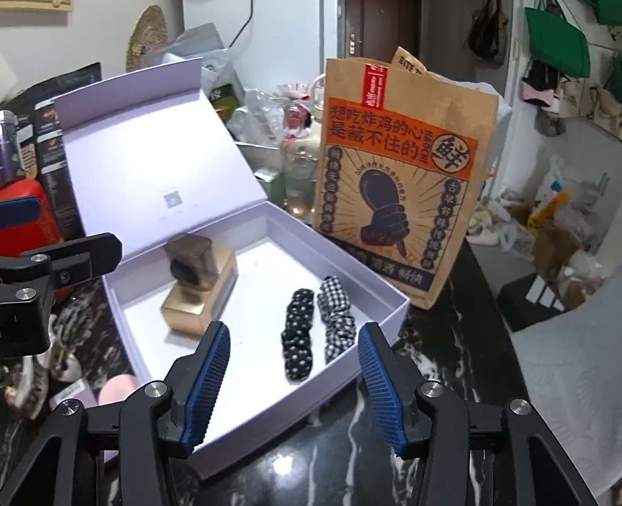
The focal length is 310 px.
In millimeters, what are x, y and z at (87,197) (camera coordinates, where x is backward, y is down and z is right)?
(-290, -64, -260)

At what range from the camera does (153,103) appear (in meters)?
0.368

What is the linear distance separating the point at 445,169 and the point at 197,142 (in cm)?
30.4

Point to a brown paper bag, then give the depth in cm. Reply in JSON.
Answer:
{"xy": [402, 164], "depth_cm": 25.9}

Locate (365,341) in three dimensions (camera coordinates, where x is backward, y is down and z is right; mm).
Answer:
(-110, 33, 20)

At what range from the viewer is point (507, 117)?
0.431 meters

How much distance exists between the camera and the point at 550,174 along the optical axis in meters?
1.472

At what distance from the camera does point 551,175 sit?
146.1 cm

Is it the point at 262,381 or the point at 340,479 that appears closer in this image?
the point at 340,479

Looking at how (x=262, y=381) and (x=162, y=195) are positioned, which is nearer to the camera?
(x=262, y=381)

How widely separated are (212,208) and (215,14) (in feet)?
2.689

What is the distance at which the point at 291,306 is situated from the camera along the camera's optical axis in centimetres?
29.7

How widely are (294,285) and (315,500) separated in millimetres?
226

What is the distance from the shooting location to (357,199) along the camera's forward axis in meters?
0.301

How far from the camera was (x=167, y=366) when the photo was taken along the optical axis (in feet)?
0.848

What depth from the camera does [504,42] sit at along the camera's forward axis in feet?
4.352

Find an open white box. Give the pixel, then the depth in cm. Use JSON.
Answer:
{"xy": [381, 301], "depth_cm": 28.9}

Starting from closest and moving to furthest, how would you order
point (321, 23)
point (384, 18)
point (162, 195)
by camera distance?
point (162, 195) → point (321, 23) → point (384, 18)

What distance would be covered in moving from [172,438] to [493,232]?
1954 millimetres
